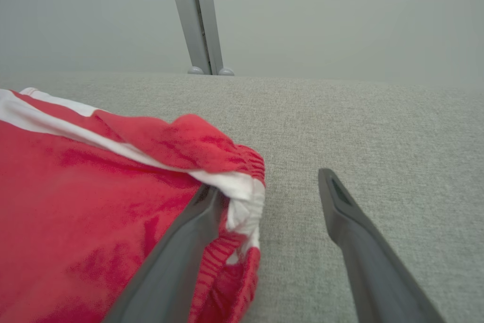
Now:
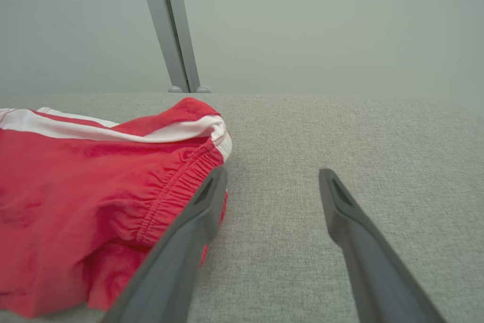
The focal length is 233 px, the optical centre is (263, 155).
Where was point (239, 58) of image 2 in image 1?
[270, 38]
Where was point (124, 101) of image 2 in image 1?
[128, 83]
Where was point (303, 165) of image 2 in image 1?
[375, 194]
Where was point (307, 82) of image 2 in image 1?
[348, 69]
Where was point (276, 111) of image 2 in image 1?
[325, 105]
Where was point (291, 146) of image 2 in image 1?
[352, 160]
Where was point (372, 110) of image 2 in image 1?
[459, 109]
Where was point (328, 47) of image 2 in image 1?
[377, 27]
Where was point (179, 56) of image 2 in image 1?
[202, 34]
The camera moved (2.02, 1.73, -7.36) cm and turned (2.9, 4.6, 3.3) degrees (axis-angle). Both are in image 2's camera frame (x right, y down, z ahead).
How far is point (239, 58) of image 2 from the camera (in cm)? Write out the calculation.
Same point in image 1: (270, 38)
Lens distortion: small
Corrected for the turn = (270, 38) rotated by (-2.9, -4.6, -3.3) degrees = (245, 53)
Parallax in x = 245 - 239 = 6 px, too small to triangulate
Depth ≈ 58.5 cm
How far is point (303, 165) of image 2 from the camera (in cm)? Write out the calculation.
Same point in image 1: (375, 194)
Lens distortion: small
Corrected for the turn = (375, 194) rotated by (-2.9, -4.6, -3.3) degrees = (356, 199)
Parallax in x = 356 - 303 = 53 px
Pixels from centre = 356 - 263 = 93 px
Depth = (focal length × move right - pixels from centre × move ahead) / parallax = (233 × 2.02 - 93 × (-7.36)) / 53 = (470.66 - (-684.48)) / 53 = 1155.14 / 53 = 21.8 cm
